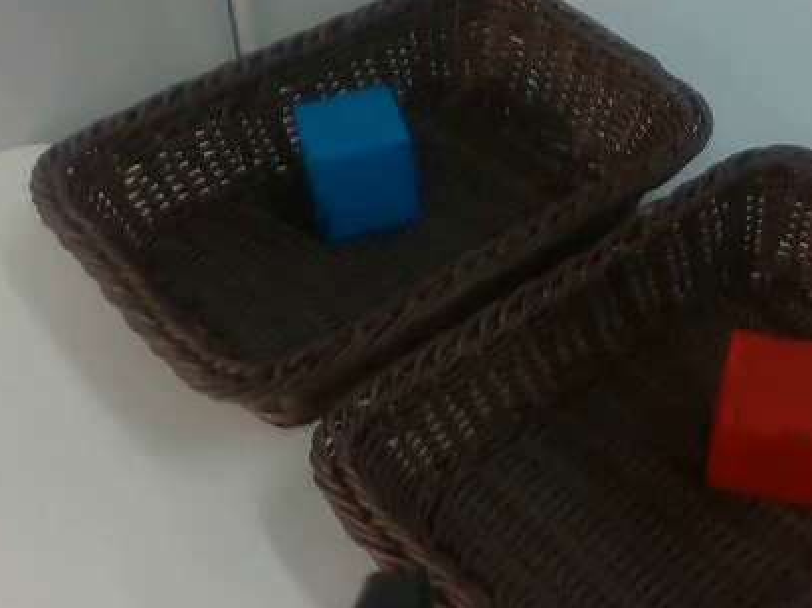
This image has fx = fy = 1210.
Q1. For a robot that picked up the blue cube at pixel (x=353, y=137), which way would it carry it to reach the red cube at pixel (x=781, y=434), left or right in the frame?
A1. Right

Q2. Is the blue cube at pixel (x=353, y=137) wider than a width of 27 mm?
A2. Yes

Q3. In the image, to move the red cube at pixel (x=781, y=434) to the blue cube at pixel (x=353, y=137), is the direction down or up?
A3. Up

